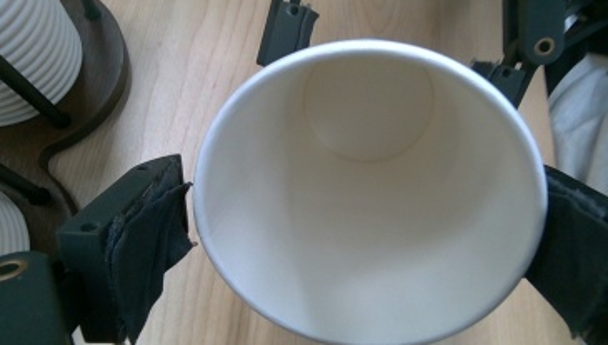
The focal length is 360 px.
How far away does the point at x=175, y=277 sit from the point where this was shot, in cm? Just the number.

17.1

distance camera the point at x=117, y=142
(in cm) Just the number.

18.6

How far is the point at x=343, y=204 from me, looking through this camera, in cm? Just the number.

11.1

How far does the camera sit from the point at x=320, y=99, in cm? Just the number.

11.8

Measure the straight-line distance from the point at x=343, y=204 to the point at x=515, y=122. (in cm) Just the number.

5.6

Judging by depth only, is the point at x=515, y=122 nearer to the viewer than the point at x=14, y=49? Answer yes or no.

Yes

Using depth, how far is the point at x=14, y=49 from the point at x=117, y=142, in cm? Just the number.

6.0

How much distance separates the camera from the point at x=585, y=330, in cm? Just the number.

6.7

